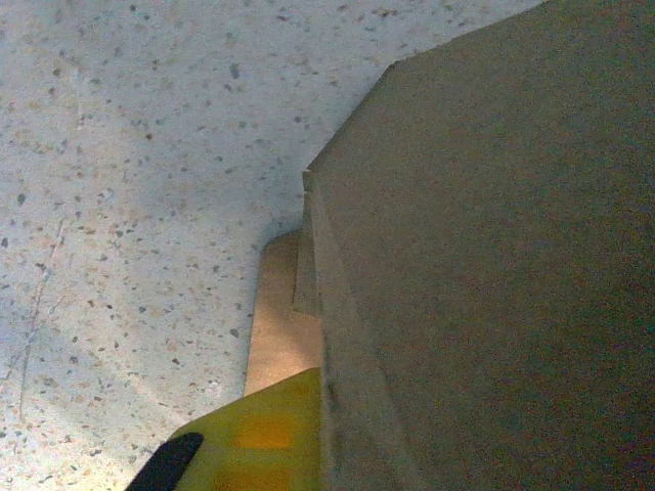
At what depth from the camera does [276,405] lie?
0.236ft

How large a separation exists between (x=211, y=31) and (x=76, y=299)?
0.388 feet

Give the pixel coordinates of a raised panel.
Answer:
[491,256]

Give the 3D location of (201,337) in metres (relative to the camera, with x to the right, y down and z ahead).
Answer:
(-0.053, 0.039, 0.168)

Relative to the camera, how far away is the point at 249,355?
0.17 m

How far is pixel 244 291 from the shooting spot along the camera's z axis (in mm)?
167

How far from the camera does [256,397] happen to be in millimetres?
75

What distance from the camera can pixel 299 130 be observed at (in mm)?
157

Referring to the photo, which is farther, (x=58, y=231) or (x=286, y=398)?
(x=58, y=231)

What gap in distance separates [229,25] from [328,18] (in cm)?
3.7

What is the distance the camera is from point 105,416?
0.17 meters

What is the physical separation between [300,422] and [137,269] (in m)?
0.12

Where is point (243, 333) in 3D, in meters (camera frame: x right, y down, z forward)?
(-0.036, 0.038, 0.170)

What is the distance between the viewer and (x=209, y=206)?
159mm

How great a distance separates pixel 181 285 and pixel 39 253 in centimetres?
5.6

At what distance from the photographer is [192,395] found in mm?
173

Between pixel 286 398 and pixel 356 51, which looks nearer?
pixel 286 398

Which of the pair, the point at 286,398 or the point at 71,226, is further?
the point at 71,226
